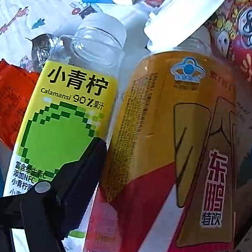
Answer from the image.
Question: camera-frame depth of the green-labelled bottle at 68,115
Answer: 12.9 cm

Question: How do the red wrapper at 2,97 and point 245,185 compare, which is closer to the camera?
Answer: point 245,185

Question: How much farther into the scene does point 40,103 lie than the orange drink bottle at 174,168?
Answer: 4.2 cm

